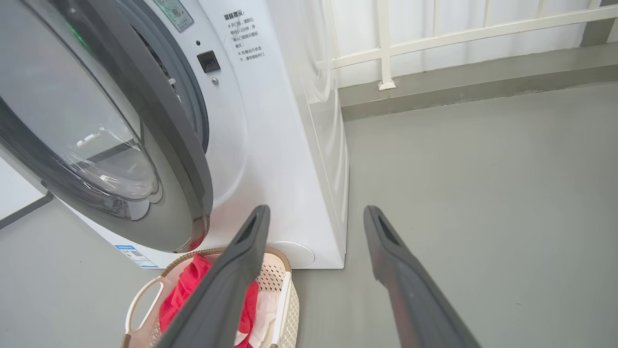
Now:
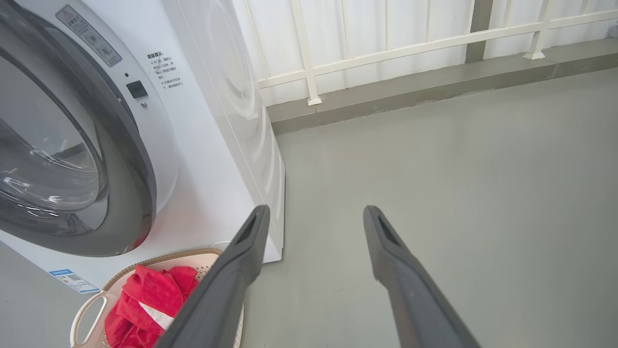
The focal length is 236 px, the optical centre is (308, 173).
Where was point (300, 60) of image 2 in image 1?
[373, 37]
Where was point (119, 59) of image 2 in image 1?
[191, 22]
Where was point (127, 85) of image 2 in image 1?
[198, 56]
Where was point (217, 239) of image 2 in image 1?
[279, 238]
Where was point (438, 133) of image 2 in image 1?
[547, 133]
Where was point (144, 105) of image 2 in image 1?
[215, 82]
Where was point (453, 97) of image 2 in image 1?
[566, 89]
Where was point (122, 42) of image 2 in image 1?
out of view
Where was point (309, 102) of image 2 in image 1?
[380, 86]
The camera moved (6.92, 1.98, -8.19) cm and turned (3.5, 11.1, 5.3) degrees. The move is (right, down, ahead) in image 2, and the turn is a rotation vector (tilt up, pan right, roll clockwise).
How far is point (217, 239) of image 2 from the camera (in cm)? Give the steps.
Match in image 1: (279, 238)
Lens distortion: small
With the camera's turn undone = (279, 238) rotated by (-3.5, -11.1, -5.3) degrees = (237, 262)
Parallax in y = 262 - 239 = 23 px
Pixels from centre = 262 - 173 = 89 px
Depth = (focal length * move down - pixels from centre * move ahead) / parallax = (236 * 1.98 - 89 * (-8.19)) / 23 = (467.28 - (-728.91)) / 23 = 1196.19 / 23 = 52.0 cm
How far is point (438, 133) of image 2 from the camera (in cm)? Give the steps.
Match in image 1: (547, 133)
Lens distortion: too large to triangulate
Estimated depth ≈ 90.6 cm
